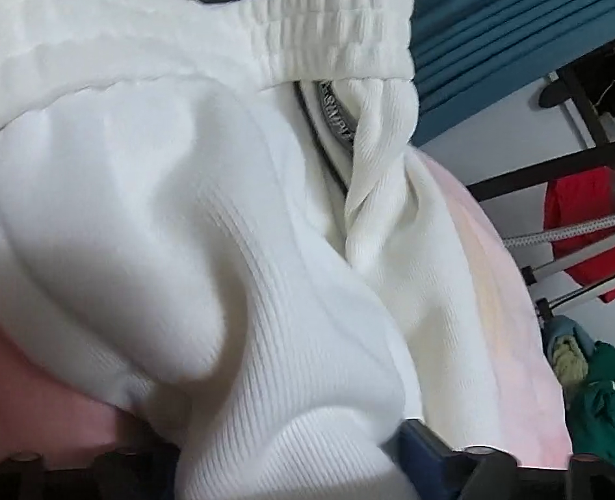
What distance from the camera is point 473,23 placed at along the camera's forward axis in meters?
1.512

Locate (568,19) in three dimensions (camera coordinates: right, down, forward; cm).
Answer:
(85.6, -80.4, 132.6)

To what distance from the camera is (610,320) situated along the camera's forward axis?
1.423 m

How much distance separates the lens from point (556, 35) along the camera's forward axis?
1.357m

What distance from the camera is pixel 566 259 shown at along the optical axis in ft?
3.617

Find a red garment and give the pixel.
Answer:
[575,197]

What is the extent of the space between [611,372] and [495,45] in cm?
111.3

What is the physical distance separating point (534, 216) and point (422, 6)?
2.784ft

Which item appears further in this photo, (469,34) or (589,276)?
(469,34)

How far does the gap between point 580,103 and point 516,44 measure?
0.310m

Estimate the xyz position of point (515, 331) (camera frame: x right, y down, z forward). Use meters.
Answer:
(0.181, 0.067, 0.390)

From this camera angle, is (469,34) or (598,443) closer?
(598,443)

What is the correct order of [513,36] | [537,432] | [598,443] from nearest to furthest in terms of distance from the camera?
[537,432] < [598,443] < [513,36]

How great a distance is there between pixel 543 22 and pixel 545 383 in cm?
142.8

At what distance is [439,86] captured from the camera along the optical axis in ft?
5.213

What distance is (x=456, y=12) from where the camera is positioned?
150.4 cm

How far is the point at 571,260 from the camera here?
110.1cm

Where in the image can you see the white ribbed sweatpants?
[186,223]

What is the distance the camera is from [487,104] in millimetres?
1528
